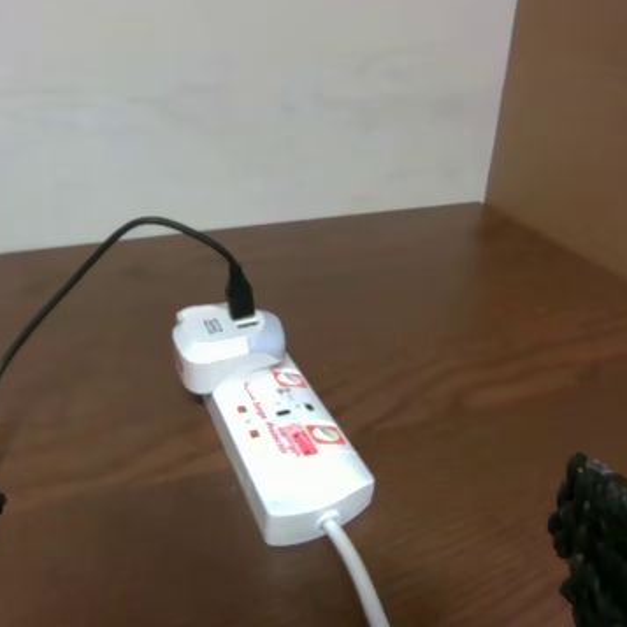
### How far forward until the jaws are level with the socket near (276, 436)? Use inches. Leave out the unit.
7.3

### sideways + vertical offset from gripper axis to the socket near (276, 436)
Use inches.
0.3 right, 4.9 down

